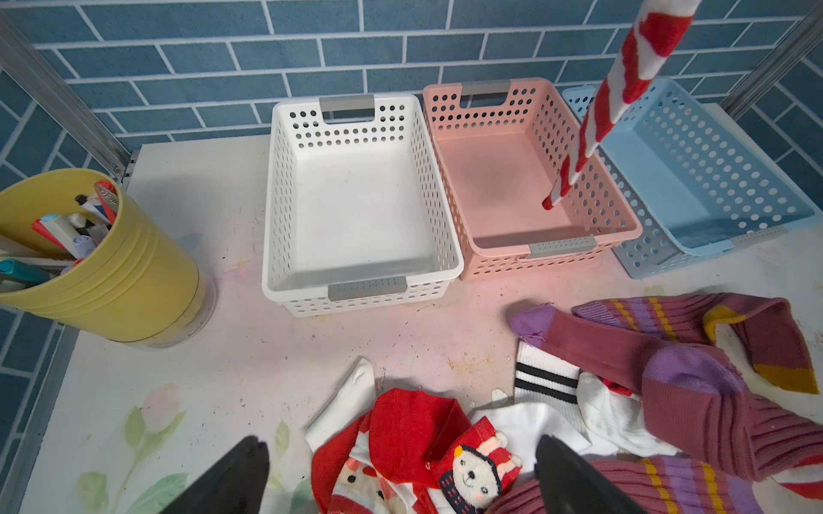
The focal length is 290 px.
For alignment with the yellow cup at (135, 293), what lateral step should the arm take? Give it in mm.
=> Left 240mm
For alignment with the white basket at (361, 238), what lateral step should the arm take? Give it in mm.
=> Left 58mm
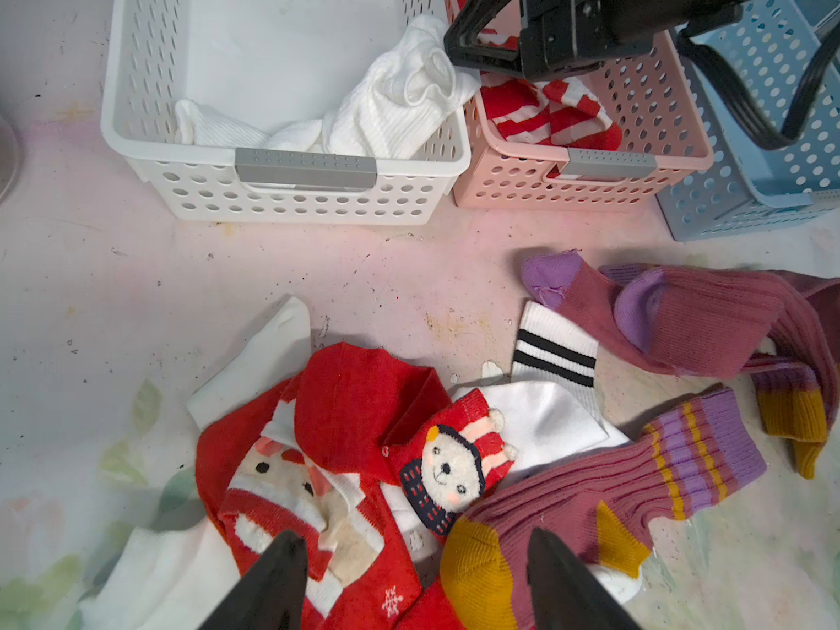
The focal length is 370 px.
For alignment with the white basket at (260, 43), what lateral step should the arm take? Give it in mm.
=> Left 141mm
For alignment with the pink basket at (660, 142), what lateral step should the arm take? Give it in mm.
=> Right 227mm
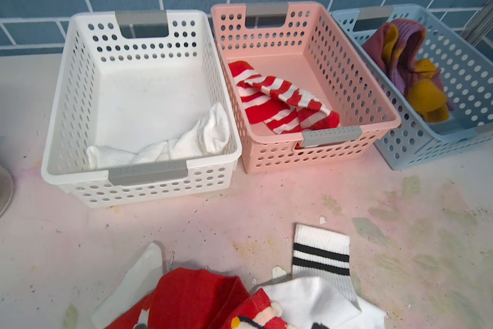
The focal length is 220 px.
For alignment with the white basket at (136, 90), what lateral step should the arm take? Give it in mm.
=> Left 171mm
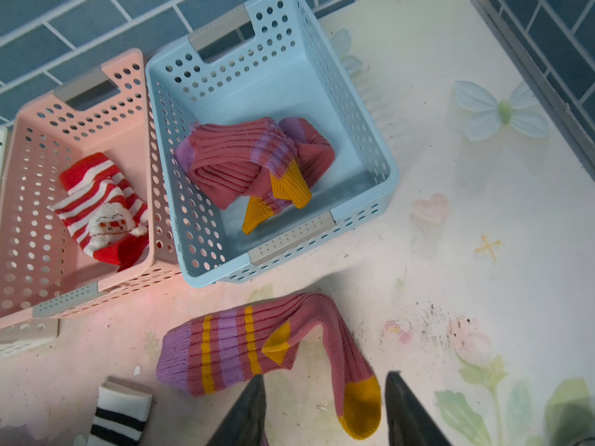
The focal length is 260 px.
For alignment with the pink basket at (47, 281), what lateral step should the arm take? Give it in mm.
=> Left 356mm
